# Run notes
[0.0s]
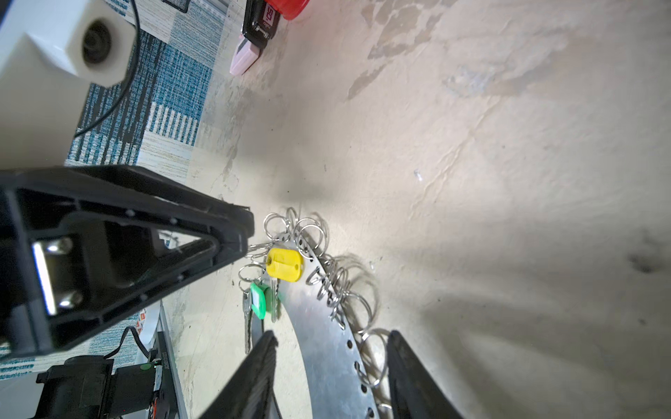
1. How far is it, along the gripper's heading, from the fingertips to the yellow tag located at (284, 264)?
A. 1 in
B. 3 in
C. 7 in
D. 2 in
B
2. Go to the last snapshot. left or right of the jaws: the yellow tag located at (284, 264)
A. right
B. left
B
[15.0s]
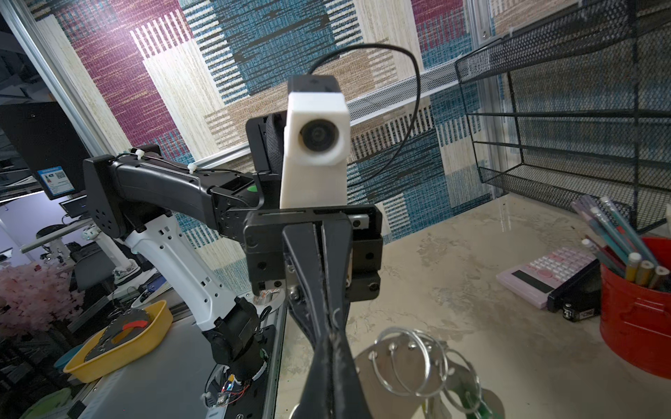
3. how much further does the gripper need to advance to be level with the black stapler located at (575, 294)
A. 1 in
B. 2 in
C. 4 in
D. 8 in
D
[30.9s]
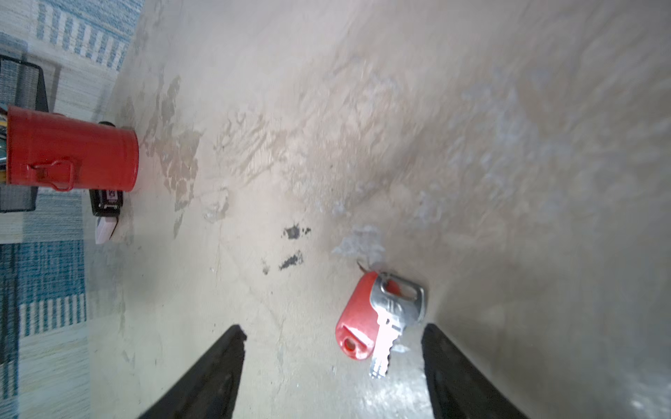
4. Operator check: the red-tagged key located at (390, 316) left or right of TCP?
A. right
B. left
A
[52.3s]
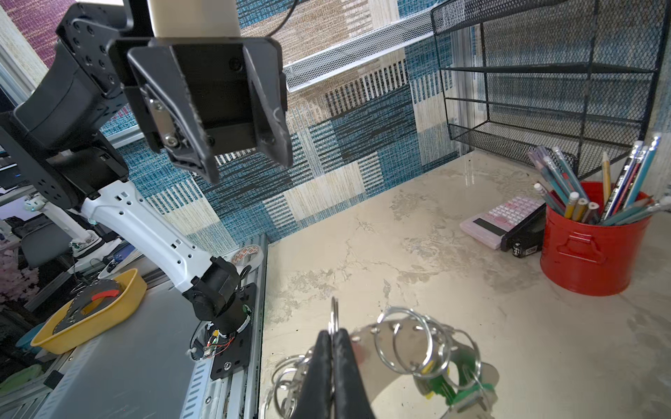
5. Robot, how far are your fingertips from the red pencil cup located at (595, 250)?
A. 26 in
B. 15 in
B
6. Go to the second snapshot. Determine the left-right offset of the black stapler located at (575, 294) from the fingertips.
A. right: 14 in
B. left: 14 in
A
